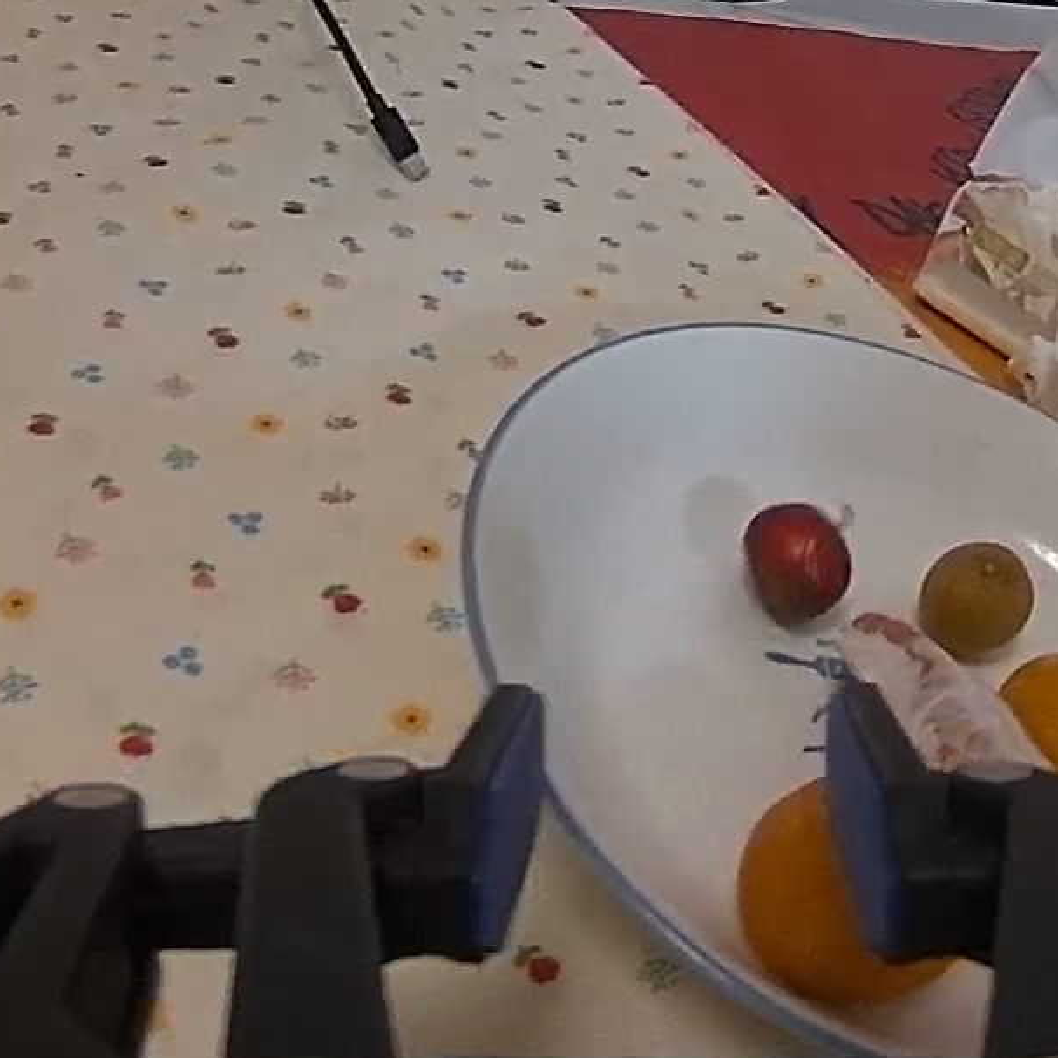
**Question:** If a hand at the photo's centre retreats from the small dark-red fruit at [799, 562], does it go right or left?
**Answer:** Left

**Question:** After a left-right mirror of this image, would the small dark-red fruit at [799, 562] sit in the left or right half?
**Answer:** Left

